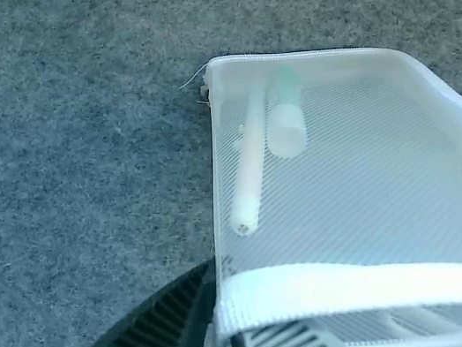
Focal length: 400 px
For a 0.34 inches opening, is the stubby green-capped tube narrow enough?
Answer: no
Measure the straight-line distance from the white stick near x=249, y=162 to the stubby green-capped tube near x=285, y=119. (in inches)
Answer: around 1.8 inches
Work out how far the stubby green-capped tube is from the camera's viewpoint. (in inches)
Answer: around 10.7 inches
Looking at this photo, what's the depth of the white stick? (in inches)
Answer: around 10.0 inches
